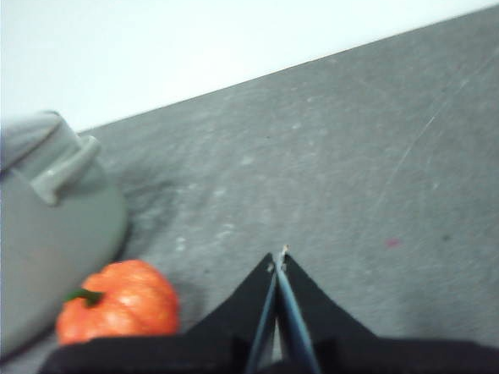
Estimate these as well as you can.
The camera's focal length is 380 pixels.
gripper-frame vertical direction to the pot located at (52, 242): down
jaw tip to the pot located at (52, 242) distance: 0.257 m
